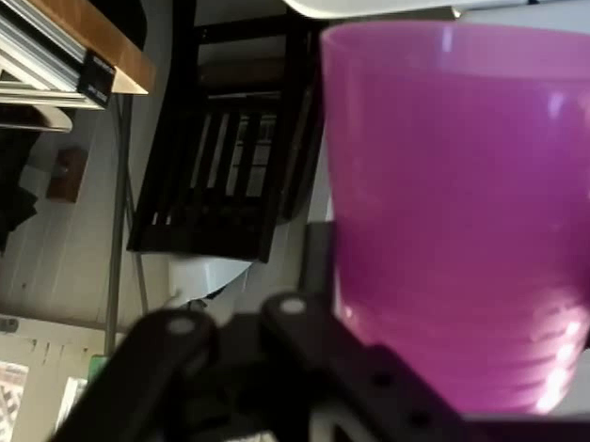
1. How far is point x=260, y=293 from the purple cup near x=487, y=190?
4 ft
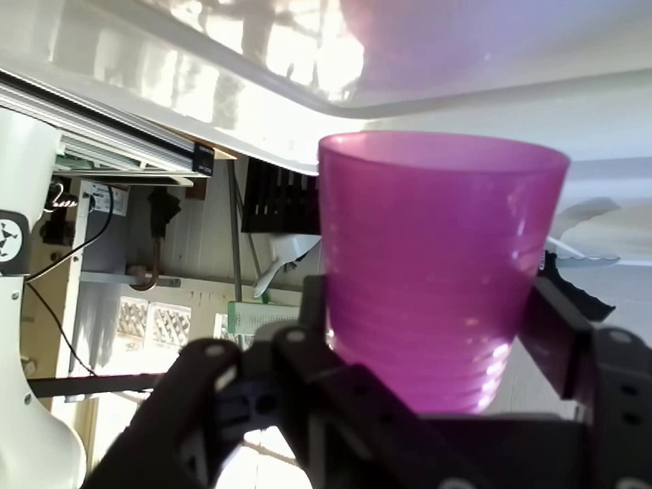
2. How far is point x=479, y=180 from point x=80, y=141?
2 ft
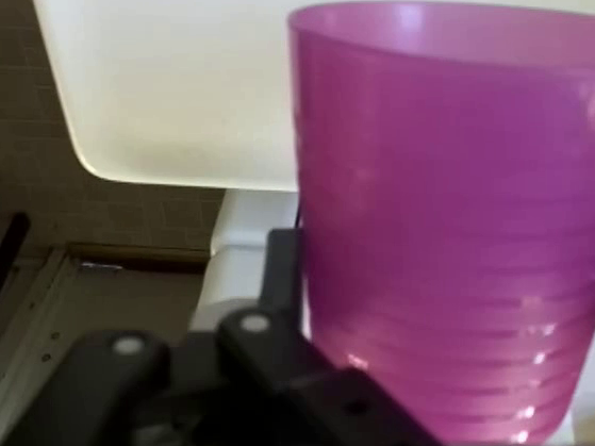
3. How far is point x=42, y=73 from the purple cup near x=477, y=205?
4 ft
